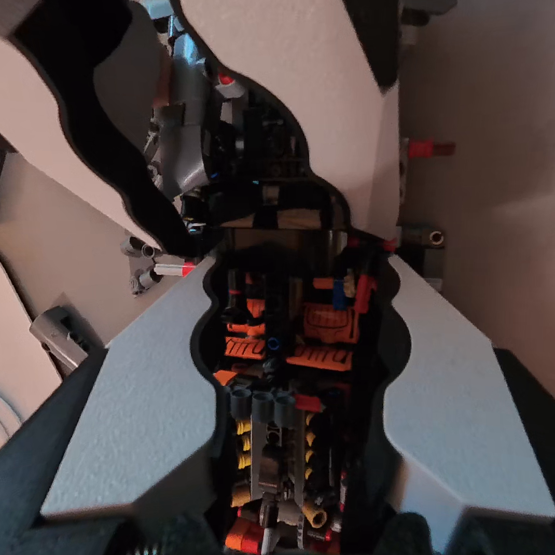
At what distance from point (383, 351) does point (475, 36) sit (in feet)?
0.41

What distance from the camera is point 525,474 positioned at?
0.203 ft

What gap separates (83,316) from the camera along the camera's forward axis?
0.24 metres

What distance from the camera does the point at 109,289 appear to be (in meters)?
0.23

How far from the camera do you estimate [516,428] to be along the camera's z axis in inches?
2.73

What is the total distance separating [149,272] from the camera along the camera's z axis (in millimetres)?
208

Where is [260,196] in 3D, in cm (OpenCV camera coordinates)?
(-0.5, -2.7, 14.9)

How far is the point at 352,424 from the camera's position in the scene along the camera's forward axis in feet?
0.50

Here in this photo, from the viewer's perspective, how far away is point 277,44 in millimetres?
76

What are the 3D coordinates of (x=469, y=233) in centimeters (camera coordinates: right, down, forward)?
(7.6, -1.6, 16.0)

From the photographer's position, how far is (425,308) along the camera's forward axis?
0.330 ft

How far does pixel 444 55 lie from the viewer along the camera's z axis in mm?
155

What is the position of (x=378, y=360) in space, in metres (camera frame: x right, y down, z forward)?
(0.040, 0.033, 0.155)
